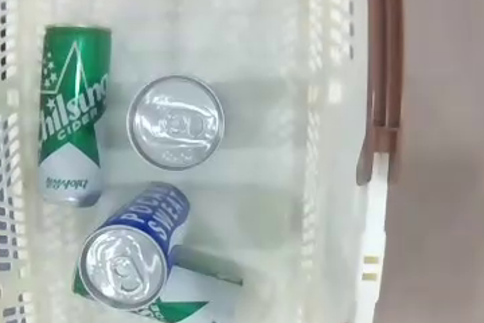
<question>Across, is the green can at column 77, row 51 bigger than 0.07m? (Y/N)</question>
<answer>N.</answer>
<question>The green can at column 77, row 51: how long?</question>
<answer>~0.130m.</answer>
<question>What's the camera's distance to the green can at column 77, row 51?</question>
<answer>~0.328m.</answer>
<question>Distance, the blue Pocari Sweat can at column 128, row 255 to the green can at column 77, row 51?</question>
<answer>~0.160m.</answer>
